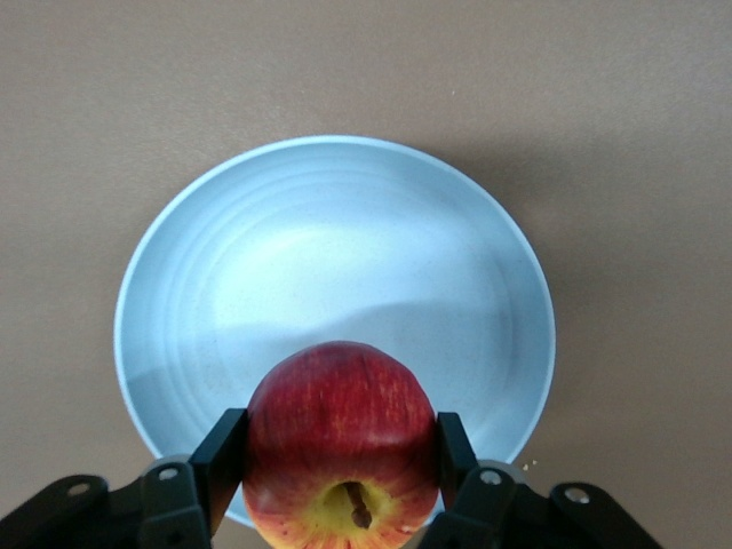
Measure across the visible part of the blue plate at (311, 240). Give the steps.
Actual span ≈ 18.7 cm
Edge pixels: (119, 295), (549, 300)
Span in pixels = √((549 - 119)² + (300 - 295)²) = 430 px
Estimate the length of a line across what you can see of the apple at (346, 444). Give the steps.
Actual span ≈ 5.9 cm
Edge pixels: (246, 444), (435, 444)
Span in pixels = 435 - 246 = 189 px
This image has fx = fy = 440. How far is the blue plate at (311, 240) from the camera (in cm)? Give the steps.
Distance from the camera = focal length × actual span / span in pixels = 440 × 18.7 / 430 = 19.1 cm
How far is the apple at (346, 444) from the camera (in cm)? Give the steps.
Distance from the camera = focal length × actual span / span in pixels = 440 × 5.9 / 189 = 13.7 cm
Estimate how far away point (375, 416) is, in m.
0.13
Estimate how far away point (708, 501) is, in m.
0.26
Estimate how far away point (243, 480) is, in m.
0.14
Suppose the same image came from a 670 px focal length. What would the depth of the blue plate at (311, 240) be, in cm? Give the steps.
Distance from the camera = focal length × actual span / span in pixels = 670 × 18.7 / 430 = 29.1 cm
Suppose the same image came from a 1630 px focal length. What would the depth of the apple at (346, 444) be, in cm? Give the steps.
Distance from the camera = focal length × actual span / span in pixels = 1630 × 5.9 / 189 = 50.9 cm
